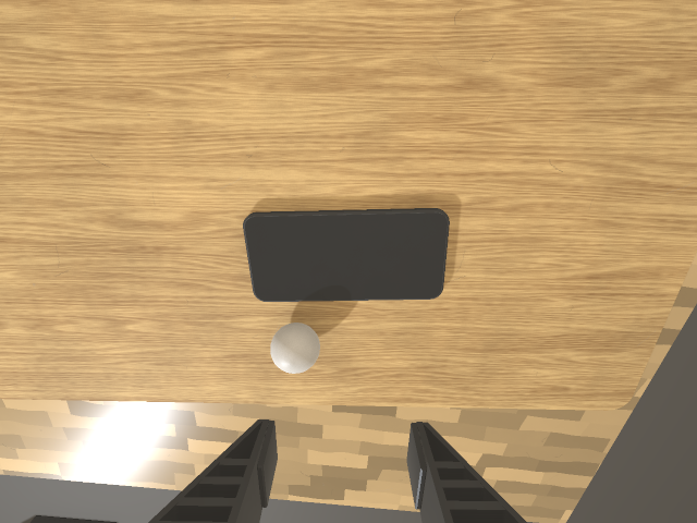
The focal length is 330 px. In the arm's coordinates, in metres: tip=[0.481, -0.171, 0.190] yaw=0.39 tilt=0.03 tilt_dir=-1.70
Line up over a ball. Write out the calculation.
Ball: at (295, 348)
Spot straight below the gripper: (349, 249)
Error right in the picture ≈ -0.039 m
Error up in the picture ≈ -0.071 m
Picture right, in the arm's axes = (cos(yaw), sin(yaw)) = (cos(0.39), sin(0.39)) = (0.925, 0.380)
Picture up, in the arm's axes = (-sin(yaw), cos(yaw)) = (-0.380, 0.925)
Move = error right * picture right + error up * picture up = -0.039 * (0.925, 0.380) + (-0.071) * (-0.380, 0.925) = (-0.009, -0.080) m
Target = tip + move = (0.481, -0.171) + (-0.009, -0.080) = (0.472, -0.251) m
Length of the move = sqrt((-0.009)^2 + (-0.080)^2) = 0.081 m
Lined up before moving (within 0.02 m)? 0.081 >= 0.02, so no
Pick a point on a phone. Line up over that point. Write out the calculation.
Phone: at (346, 254)
Spot straight below the gripper: (349, 249)
Error right in the picture ≈ -0.002 m
Error up in the picture ≈ -0.005 m
Picture right, in the arm's axes = (cos(yaw), sin(yaw)) = (cos(0.39), sin(0.39)) = (0.925, 0.380)
Picture up, in the arm's axes = (-sin(yaw), cos(yaw)) = (-0.380, 0.925)
Move = error right * picture right + error up * picture up = -0.002 * (0.925, 0.380) + (-0.005) * (-0.380, 0.925) = (0.000, -0.005) m
Target = tip + move = (0.481, -0.171) + (0.000, -0.005) = (0.481, -0.176) m
Length of the move = sqrt(0.000^2 + (-0.005)^2) = 0.005 m
Lined up before moving (within 0.02 m)? 0.005 < 0.02, so yes
